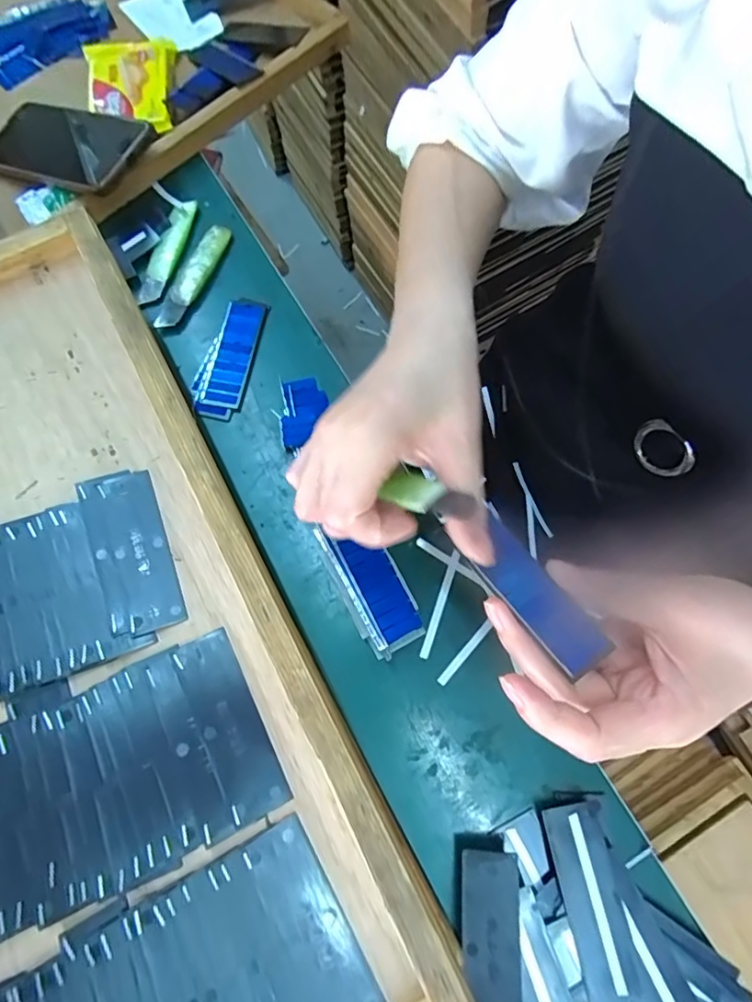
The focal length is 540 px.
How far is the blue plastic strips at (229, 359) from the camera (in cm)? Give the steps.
Opposite edges: (245, 299), (211, 418)
Physical size parallel to the image plane ≈ 9.5 cm
Apparent size = √((245 − 211)² + (418 − 299)²) = 124 px
Distance from the camera = focal length × physical size ÷ apparent size = 540 × 9.5 ÷ 124 = 41.4 cm
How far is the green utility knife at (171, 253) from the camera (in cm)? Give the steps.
Opposite edges: (189, 200), (145, 306)
Physical size parallel to the image plane ≈ 9.3 cm
Apparent size = √((189 − 145)² + (306 − 200)²) = 115 px
Distance from the camera = focal length × physical size ÷ apparent size = 540 × 9.3 ÷ 115 = 43.7 cm
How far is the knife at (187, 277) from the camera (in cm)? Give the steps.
Opposite edges: (224, 227), (159, 330)
Physical size parallel to the image plane ≈ 9.8 cm
Apparent size = √((224 − 159)² + (330 − 227)²) = 122 px
Distance from the camera = focal length × physical size ÷ apparent size = 540 × 9.8 ÷ 122 = 43.4 cm
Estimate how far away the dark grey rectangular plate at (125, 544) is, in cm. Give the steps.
Opposite edges: (109, 474), (151, 634)
Physical size parallel to the image plane ≈ 9.2 cm
Apparent size = √((151 − 109)² + (634 − 474)²) = 165 px
Distance from the camera = focal length × physical size ÷ apparent size = 540 × 9.2 ÷ 165 = 30.1 cm
